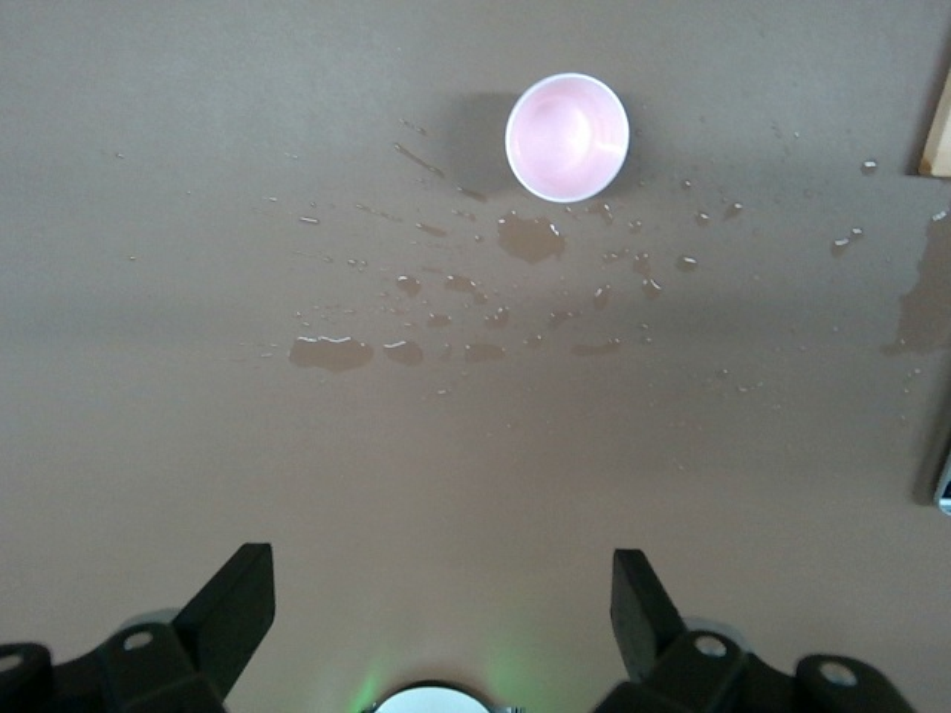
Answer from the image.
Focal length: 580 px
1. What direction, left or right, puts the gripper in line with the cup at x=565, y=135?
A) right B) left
A
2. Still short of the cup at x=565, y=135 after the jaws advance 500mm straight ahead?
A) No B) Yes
A
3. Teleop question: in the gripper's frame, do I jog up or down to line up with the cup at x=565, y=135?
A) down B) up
B
